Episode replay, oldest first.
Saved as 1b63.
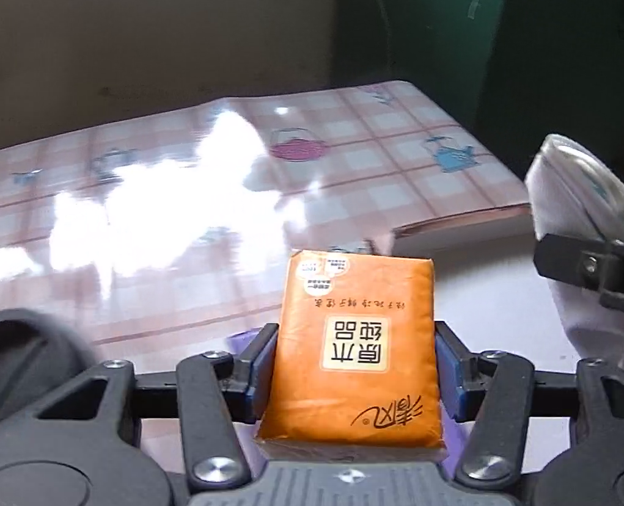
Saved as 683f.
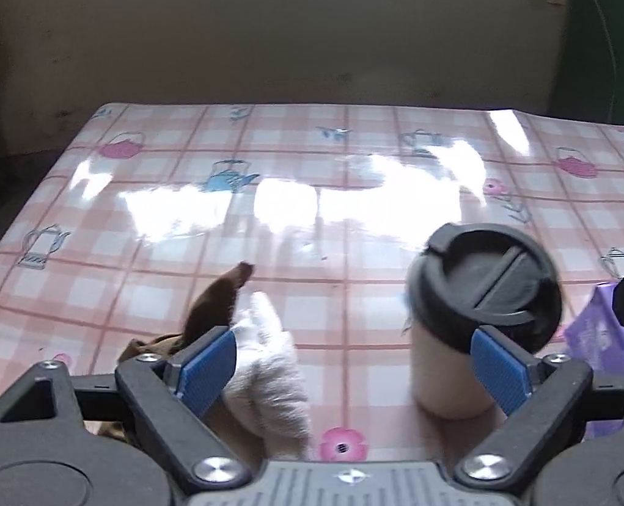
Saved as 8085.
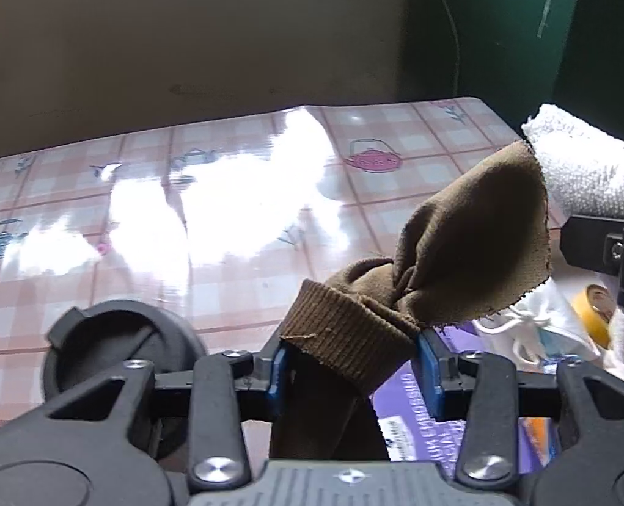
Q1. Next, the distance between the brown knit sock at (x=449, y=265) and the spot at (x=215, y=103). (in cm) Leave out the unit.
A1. 107.2

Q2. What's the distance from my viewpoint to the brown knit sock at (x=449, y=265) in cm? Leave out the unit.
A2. 14.0

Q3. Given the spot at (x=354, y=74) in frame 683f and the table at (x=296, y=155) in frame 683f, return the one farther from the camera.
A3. spot at (x=354, y=74) in frame 683f

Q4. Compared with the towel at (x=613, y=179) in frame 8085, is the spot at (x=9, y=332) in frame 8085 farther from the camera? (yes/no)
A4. Yes

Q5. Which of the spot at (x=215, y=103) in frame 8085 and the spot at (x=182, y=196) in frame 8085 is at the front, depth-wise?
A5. spot at (x=182, y=196) in frame 8085

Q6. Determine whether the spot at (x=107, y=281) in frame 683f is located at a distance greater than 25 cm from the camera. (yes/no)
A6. Yes

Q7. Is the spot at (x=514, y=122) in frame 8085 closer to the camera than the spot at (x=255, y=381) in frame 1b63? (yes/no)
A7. No

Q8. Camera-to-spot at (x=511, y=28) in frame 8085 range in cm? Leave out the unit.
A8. 71.3

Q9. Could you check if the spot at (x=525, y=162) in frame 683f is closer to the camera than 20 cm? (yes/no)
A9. No

